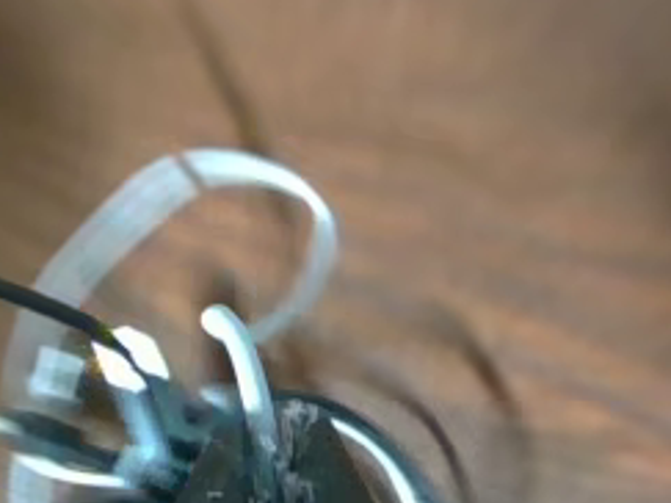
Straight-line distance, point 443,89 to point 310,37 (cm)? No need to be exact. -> roughly 5 centimetres
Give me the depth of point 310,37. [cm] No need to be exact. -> Around 29 centimetres.
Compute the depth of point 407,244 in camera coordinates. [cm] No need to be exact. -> Roughly 27 centimetres.
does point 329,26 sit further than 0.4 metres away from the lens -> No.
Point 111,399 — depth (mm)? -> It's about 279 millimetres away.
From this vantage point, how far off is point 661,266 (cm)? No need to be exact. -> Estimated at 26 centimetres.
